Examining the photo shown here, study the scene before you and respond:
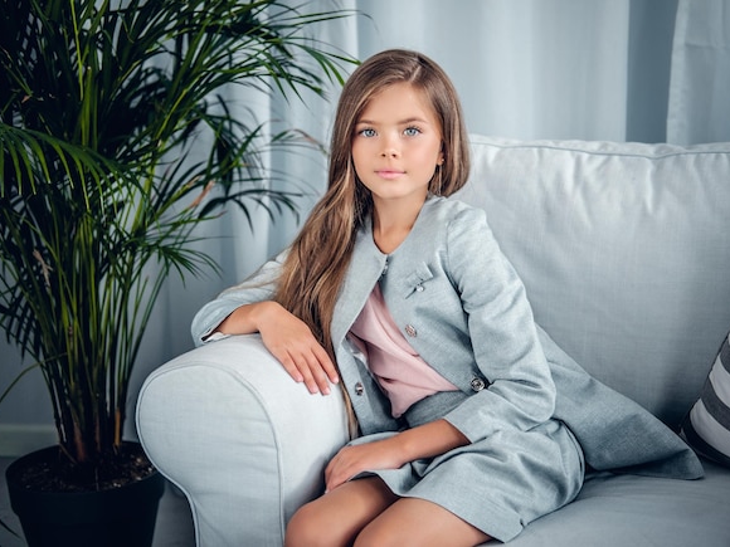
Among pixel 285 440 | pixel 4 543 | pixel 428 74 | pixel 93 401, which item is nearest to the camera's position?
pixel 285 440

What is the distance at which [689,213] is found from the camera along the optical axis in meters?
1.41

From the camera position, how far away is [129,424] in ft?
7.43

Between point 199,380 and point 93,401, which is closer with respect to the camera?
point 199,380

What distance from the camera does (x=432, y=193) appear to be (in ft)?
4.75

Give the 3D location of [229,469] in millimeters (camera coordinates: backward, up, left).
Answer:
(-1132, -257, 177)

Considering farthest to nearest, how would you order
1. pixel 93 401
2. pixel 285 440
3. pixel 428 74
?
1. pixel 93 401
2. pixel 428 74
3. pixel 285 440

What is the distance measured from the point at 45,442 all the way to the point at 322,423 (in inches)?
57.2

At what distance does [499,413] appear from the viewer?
3.89 feet

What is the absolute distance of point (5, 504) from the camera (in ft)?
6.88

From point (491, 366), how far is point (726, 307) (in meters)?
0.43

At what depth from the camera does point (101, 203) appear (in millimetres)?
1479

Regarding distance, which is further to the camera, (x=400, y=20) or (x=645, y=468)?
(x=400, y=20)

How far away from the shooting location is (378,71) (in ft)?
4.37

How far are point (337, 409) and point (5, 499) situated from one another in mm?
1241

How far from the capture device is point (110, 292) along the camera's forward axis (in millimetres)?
1552

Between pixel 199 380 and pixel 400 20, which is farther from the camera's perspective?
pixel 400 20

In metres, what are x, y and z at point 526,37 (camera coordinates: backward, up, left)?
(-1.94, 0.53, -0.36)

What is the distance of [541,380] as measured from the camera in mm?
1201

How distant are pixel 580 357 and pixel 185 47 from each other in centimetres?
135

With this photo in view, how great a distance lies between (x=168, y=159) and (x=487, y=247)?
121 cm

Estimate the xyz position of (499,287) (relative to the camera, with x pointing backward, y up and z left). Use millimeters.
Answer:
(-1245, -20, -194)

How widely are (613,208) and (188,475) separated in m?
0.82
